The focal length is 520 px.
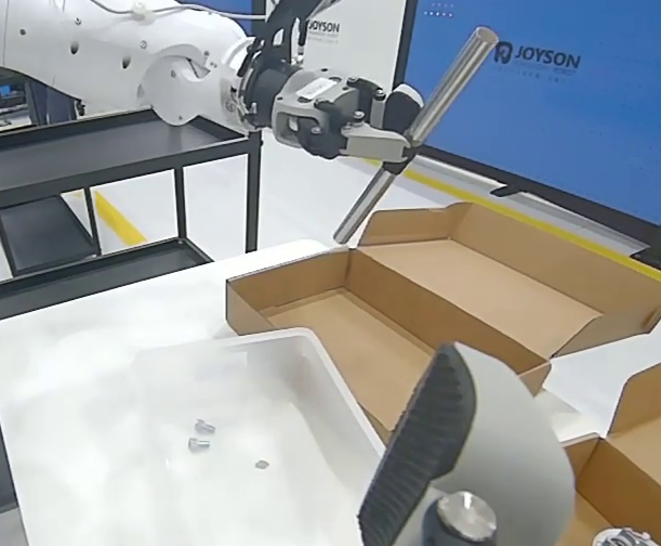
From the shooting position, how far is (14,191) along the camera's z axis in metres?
0.807

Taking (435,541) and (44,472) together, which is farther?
(44,472)

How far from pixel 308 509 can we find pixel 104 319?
0.379 m

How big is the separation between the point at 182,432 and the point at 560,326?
456mm

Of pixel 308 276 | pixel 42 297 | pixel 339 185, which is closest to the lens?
pixel 308 276

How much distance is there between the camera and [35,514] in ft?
1.339

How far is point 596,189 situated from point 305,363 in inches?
87.38

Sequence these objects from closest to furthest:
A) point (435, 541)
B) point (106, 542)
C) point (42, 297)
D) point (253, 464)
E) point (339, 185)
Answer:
point (435, 541)
point (106, 542)
point (253, 464)
point (42, 297)
point (339, 185)

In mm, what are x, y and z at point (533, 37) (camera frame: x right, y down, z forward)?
(817, -966, 2491)

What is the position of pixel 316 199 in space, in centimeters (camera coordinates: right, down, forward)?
(-9.0, -35.0, 271.6)

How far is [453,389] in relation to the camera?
0.095 meters

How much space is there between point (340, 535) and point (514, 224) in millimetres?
531

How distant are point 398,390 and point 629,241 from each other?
2.156 metres

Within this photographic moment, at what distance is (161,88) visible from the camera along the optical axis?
51.1 centimetres

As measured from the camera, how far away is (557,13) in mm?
2397

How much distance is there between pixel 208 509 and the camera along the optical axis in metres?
0.445

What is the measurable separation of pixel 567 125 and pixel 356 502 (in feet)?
7.667

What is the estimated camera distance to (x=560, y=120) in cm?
248.8

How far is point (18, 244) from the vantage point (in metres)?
1.887

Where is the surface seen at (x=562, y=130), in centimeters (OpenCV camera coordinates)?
(92.6, -57.5, 249.8)

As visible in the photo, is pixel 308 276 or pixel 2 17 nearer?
pixel 2 17

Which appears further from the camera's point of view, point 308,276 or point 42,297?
point 42,297

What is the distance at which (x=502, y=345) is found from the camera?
617mm
